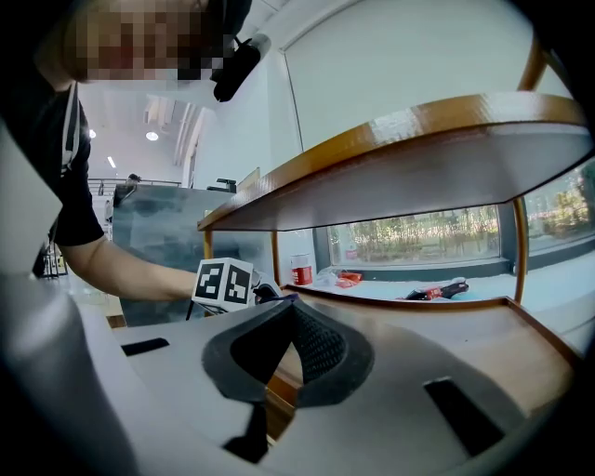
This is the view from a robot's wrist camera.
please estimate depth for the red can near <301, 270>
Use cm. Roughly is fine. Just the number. 57
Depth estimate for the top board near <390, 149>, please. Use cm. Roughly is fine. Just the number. 6
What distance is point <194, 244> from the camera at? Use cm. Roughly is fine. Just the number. 36
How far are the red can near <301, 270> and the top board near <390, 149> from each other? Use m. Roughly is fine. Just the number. 0.54
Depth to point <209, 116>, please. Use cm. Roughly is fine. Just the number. 171
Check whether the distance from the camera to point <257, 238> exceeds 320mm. yes
